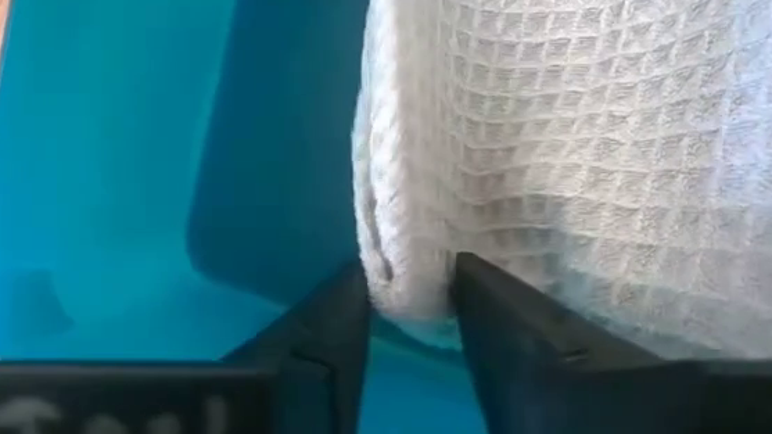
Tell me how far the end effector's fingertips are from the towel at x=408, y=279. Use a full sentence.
The distance separating the towel at x=408, y=279 from the fingertips is 1.4 cm.
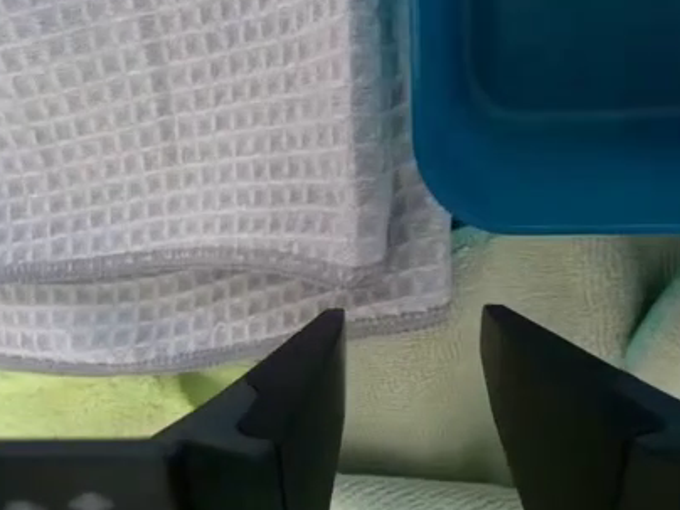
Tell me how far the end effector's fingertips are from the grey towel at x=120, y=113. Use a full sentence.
The distance separating the grey towel at x=120, y=113 from the fingertips is 11.3 cm.
